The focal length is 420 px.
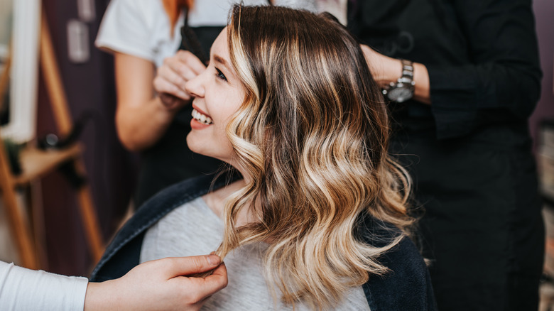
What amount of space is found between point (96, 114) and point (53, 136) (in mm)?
885

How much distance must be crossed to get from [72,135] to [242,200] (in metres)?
1.21

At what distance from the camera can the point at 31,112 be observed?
154 centimetres

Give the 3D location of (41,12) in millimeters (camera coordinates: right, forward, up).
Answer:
(-898, 1599, 546)

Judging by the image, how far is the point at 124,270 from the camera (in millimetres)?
887

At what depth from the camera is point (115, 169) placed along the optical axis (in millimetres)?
2936

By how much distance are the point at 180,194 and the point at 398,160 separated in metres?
0.50

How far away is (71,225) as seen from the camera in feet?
7.19

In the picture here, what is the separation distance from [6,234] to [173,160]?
0.90 metres

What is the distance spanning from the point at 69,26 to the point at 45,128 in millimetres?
542

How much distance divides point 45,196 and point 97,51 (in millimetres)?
980

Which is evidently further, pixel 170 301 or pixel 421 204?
pixel 421 204

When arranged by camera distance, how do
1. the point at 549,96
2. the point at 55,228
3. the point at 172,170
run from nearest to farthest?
the point at 172,170 → the point at 55,228 → the point at 549,96

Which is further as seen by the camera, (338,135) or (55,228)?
(55,228)

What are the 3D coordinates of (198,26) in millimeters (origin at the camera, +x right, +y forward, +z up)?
(-179, 957, 294)

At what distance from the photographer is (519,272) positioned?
0.91m

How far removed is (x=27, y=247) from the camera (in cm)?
133

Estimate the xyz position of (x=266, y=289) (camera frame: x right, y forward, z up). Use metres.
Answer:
(-0.02, 0.81, -0.26)

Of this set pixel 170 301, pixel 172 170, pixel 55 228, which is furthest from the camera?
pixel 55 228

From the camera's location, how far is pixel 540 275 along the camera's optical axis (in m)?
0.96

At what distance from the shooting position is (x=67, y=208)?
2145 mm

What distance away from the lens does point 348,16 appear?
0.99 meters
